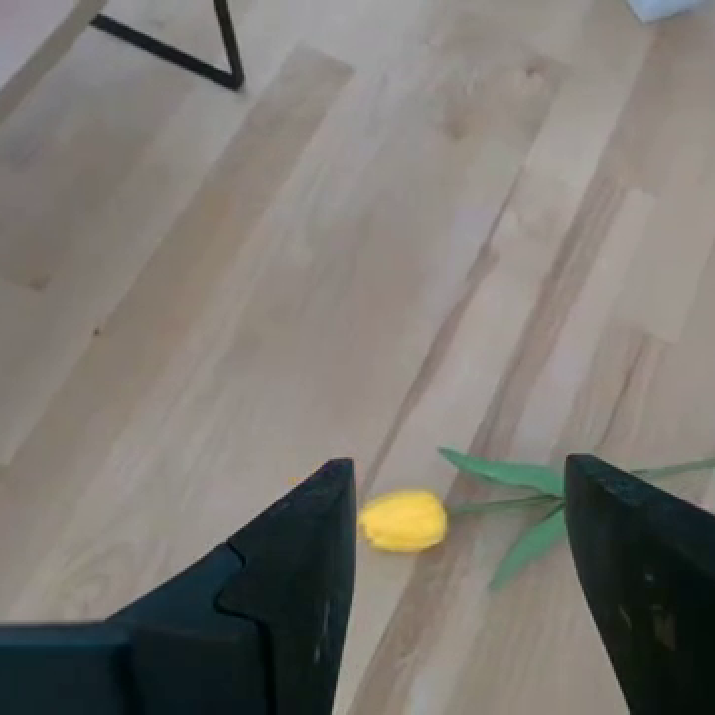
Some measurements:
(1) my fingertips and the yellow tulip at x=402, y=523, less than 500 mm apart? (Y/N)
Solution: Y.
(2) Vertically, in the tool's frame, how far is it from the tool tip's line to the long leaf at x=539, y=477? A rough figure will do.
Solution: 134 mm down.
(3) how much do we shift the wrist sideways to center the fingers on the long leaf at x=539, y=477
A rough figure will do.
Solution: 72 mm to the right.
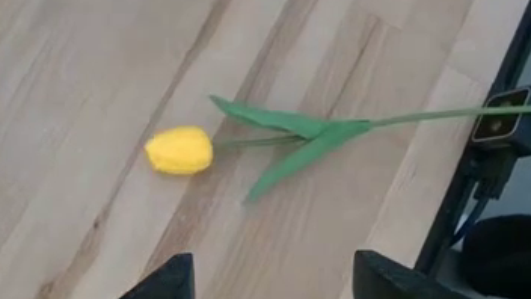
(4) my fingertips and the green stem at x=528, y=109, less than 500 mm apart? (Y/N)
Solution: Y.
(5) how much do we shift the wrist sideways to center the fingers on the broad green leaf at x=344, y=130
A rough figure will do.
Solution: 82 mm to the right.
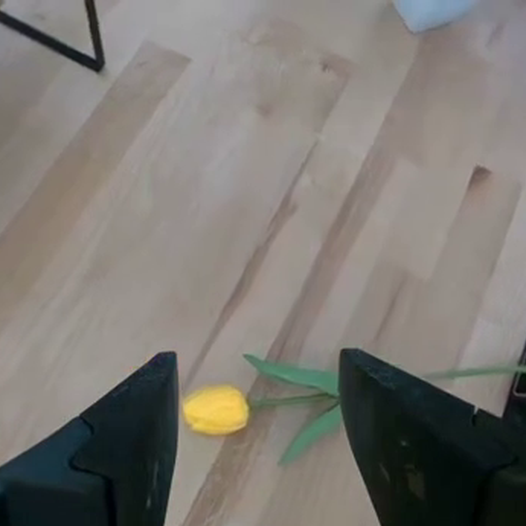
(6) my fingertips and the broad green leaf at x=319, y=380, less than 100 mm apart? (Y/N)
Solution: N.
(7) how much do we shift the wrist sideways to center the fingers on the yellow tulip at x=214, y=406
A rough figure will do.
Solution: 8 mm to the left.
